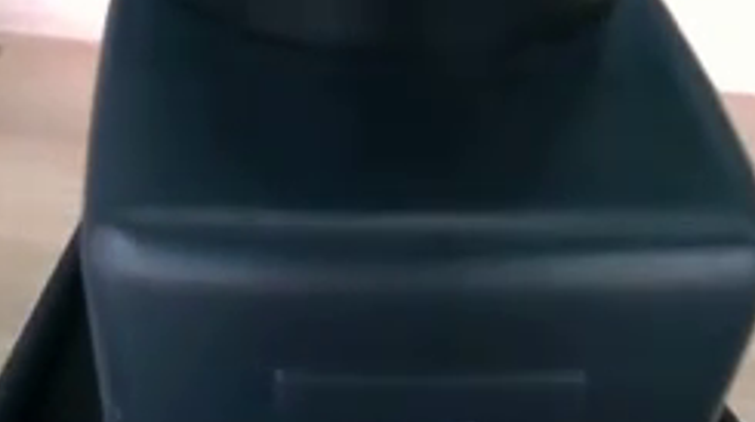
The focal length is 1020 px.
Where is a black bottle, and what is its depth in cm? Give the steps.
Location: (432, 235)
Edge pixels: (90, 169), (750, 169)
Span in pixels = 750 − 90 = 660 px
Real span ≈ 3.6 cm
Depth = focal length × real span ÷ span in pixels = 1020 × 3.6 ÷ 660 = 5.6 cm
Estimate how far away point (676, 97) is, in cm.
6.0
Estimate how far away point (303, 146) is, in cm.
5.6
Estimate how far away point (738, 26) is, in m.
0.506
